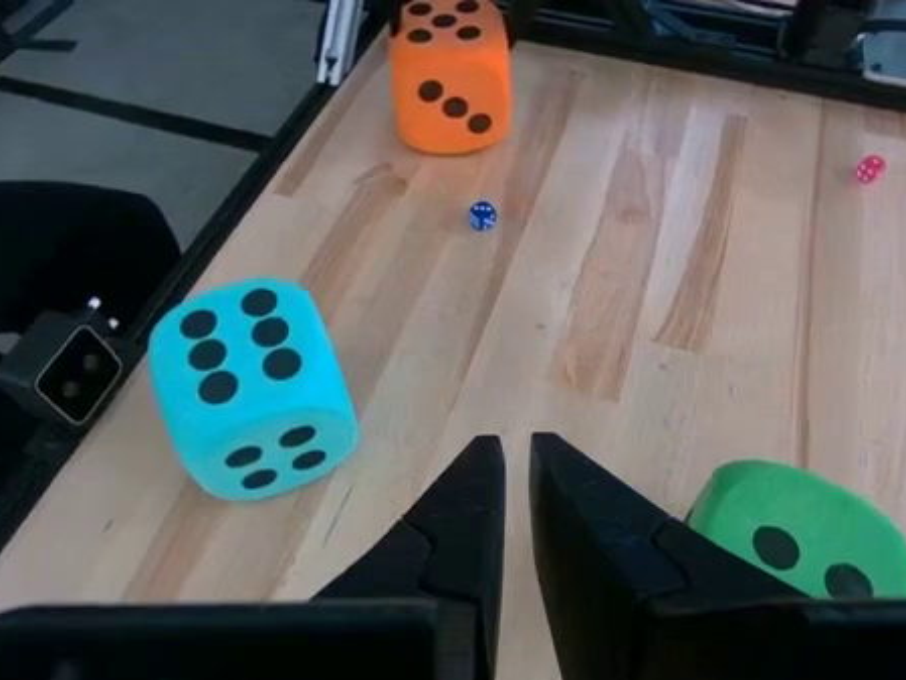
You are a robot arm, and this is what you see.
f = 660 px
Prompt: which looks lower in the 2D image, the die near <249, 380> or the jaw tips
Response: the jaw tips

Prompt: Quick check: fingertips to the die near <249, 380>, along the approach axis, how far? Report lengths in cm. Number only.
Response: 16.9

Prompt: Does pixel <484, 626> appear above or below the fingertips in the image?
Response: below

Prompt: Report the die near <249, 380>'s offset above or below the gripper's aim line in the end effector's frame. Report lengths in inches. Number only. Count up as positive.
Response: -2.1

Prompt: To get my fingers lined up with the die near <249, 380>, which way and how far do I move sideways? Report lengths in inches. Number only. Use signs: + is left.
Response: +4.1

